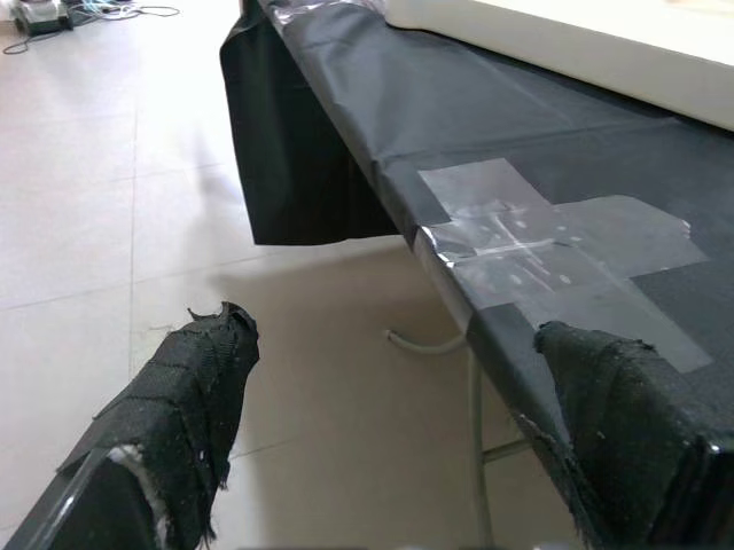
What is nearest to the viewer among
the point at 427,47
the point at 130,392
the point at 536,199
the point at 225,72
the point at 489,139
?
the point at 130,392

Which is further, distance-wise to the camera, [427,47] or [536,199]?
[427,47]

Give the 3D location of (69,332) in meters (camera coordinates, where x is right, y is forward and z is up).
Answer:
(-0.635, 0.972, -0.121)

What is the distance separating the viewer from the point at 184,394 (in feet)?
0.226

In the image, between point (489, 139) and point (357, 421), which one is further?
point (357, 421)

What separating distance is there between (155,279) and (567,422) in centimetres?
113.9

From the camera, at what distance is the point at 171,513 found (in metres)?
0.066

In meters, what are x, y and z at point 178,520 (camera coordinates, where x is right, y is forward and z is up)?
(-0.028, 0.068, -0.036)

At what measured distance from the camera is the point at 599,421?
0.262 ft

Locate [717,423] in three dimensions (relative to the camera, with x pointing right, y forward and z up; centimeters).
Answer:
(4.6, 6.0, -1.9)

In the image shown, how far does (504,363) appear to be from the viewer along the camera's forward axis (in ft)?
0.538

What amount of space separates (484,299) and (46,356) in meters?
1.032

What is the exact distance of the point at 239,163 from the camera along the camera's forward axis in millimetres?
843

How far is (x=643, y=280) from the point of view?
183 millimetres

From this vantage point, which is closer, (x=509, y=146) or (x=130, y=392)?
(x=130, y=392)

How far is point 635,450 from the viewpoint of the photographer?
0.070 meters

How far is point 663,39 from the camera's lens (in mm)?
309

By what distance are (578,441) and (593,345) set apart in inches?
0.74

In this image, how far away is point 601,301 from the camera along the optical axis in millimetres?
174

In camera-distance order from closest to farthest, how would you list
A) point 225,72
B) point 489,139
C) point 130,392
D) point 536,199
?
1. point 130,392
2. point 536,199
3. point 489,139
4. point 225,72

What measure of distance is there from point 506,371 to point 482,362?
0.053ft
